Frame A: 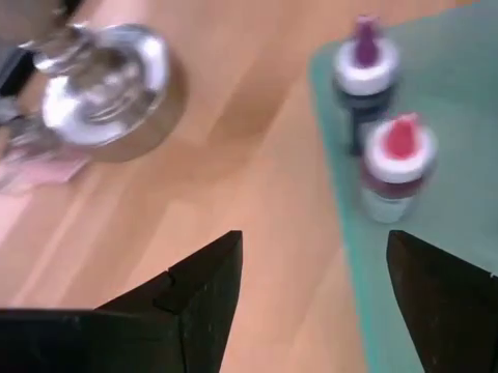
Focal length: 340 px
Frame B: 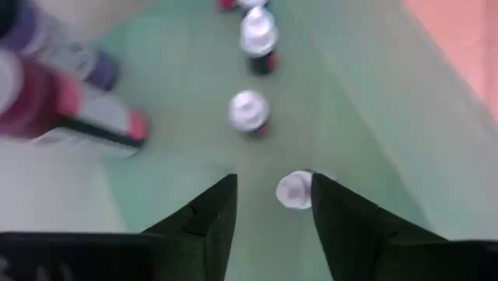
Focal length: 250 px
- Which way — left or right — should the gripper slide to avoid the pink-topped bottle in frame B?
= right
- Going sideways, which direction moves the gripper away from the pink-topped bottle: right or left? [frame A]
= left
